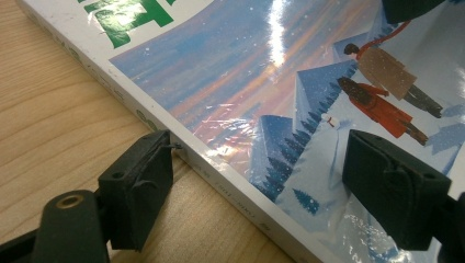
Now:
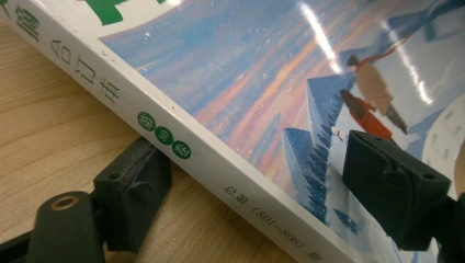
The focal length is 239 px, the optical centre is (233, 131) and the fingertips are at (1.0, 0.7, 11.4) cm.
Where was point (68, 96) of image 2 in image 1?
[79, 84]
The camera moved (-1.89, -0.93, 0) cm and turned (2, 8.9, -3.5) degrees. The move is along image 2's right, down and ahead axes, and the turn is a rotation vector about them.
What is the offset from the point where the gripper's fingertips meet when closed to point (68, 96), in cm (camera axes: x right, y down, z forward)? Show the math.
Same point in image 1: (79, 84)
Lens distortion: small
With the camera's turn undone = (79, 84) rotated by (-2, -8.9, 3.5) degrees = (25, 76)
Shift in x = 25 − 68 = -43 px
Pixels from centre = 25 − 233 = -208 px
Depth = (focal length × move right − pixels from centre × move ahead) / shift = (239 × (-1.89) − (-208) × 0) / (-43) = (-451.71 − 0) / (-43) = -451.71 / (-43) = 10.5 cm
Right of the camera = (x − centre x) × depth / focal length = (68 − 233) × 10.5 / 239 = -7.2 cm
Down from the camera = (y − centre y) × depth / focal length = (96 − 131) × 10.5 / 239 = -1.5 cm
Offset = (right, down, depth) − fingertips = (-7.2, -1.5, 10.5) − (1.0, 0.7, 11.4) = (-8.2, -2.2, -0.9) cm
Is that point where the fingertips would close? no
